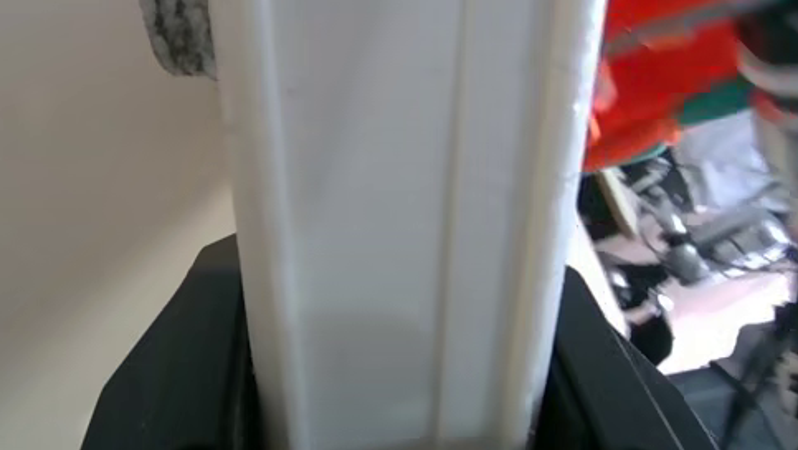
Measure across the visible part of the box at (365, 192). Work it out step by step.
True size ≈ 3.0 cm
Edge pixels: (233, 192), (575, 192)
Size in the image = 575 - 233 = 342 px
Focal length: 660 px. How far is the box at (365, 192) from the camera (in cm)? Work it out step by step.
Distance = focal length × true size / size in the image = 660 × 3.0 / 342 = 5.8 cm
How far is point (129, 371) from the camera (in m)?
0.06
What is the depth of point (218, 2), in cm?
5.7
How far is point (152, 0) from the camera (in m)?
0.06
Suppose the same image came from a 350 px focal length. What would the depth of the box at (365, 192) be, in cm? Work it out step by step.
Distance = focal length × true size / size in the image = 350 × 3.0 / 342 = 3.1 cm
